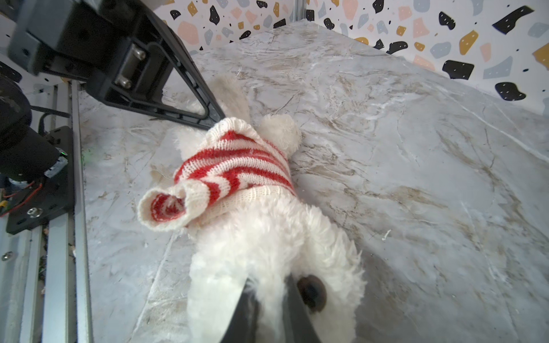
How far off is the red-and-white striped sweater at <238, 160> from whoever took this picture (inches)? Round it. Roughly 5 inches.
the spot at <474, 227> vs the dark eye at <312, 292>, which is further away The spot at <474, 227>.
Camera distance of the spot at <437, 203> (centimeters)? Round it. Roughly 25 centimeters.
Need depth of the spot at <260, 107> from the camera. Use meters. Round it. Roughly 0.39 meters.
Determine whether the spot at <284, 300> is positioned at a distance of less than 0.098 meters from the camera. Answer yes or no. Yes.
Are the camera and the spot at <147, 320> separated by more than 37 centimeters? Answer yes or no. No.
